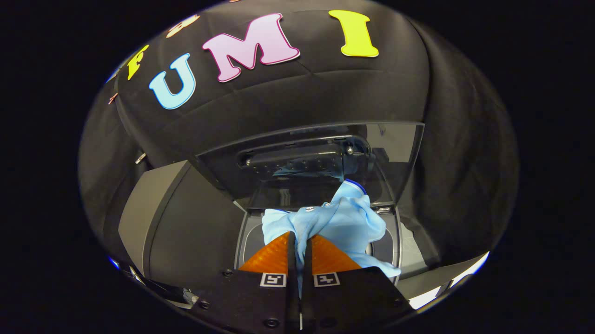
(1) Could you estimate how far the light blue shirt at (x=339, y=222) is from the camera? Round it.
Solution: Around 14 centimetres.
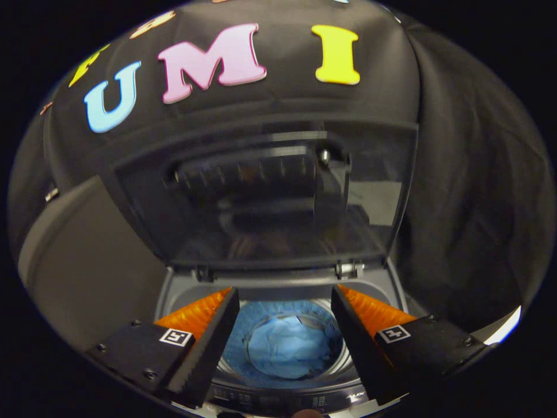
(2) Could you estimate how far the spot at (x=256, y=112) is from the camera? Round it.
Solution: Around 57 centimetres.
